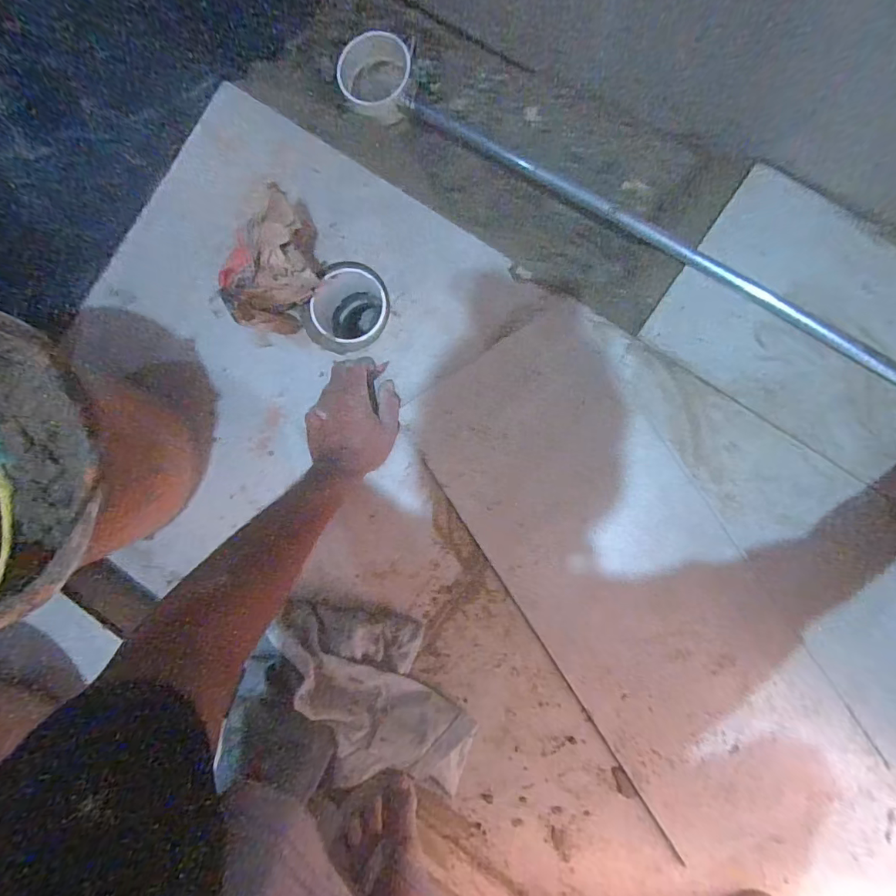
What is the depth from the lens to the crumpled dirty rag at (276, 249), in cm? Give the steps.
Edges: (303, 203), (243, 325)
Real size across the view ≈ 15.4 cm
Size in pixels = √((303 − 243)² + (325 − 203)²) = 136 px
Focal length ≈ 460 px
Distance = focal length × real size / size in pixels = 460 × 15.4 / 136 = 52.1 cm
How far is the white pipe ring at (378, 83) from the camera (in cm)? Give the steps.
Edges: (381, 30), (382, 123)
Real size across the view ≈ 12.3 cm
Size in pixels = √((382 − 381)² + (123 − 30)²) = 93 px
Distance = focal length × real size / size in pixels = 460 × 12.3 / 93 = 60.8 cm
